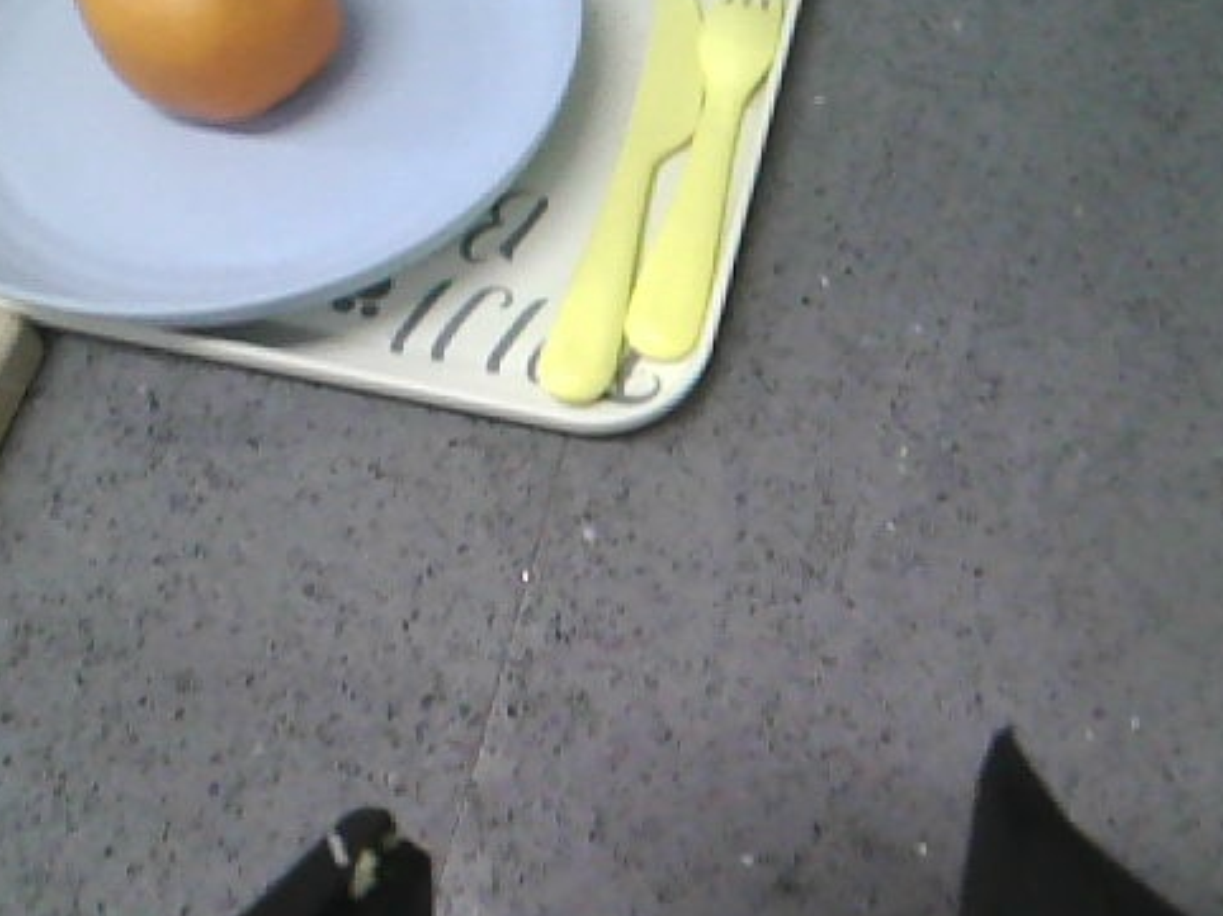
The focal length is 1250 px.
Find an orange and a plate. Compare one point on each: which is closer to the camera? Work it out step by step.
Orange: pixel (211, 44), depth ≈ 35.3 cm
Plate: pixel (82, 204), depth ≈ 38.9 cm
Compare the depths: 35.3 < 38.9
Closer: orange
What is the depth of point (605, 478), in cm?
35.0
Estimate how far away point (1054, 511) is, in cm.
34.8
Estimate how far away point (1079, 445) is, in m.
0.36
